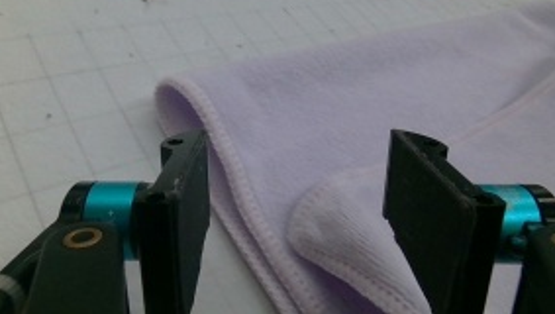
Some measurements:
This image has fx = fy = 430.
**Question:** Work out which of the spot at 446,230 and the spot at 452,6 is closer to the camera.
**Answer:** spot at 446,230

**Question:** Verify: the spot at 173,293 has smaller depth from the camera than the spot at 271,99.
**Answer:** Yes

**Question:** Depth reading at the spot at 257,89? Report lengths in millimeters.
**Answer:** 182

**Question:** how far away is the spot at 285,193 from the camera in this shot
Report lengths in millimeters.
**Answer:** 154

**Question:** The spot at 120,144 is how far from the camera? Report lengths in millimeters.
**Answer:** 150

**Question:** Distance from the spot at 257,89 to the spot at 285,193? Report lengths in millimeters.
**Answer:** 52

